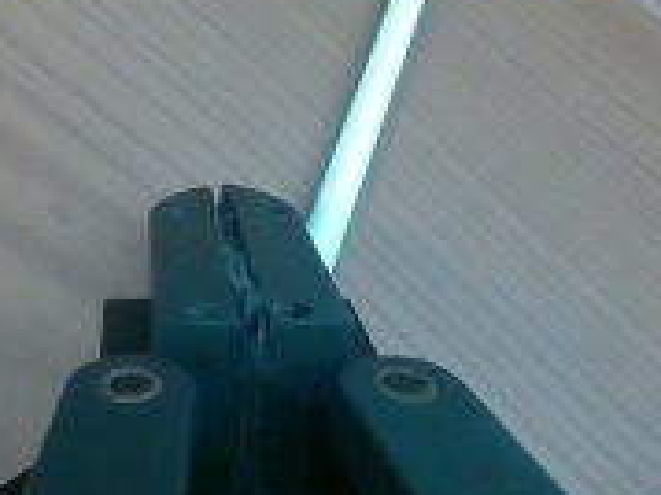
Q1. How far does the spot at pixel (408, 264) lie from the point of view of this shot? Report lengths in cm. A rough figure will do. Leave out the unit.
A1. 12

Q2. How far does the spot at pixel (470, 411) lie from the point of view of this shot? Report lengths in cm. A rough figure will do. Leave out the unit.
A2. 7

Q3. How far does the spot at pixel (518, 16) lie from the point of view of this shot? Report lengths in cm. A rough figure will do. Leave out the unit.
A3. 13

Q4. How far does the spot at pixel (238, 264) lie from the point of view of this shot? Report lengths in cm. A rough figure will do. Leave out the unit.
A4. 9

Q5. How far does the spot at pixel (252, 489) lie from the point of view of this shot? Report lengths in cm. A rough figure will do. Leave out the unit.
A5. 8

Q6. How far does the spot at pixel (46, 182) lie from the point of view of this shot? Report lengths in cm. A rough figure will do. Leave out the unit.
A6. 11

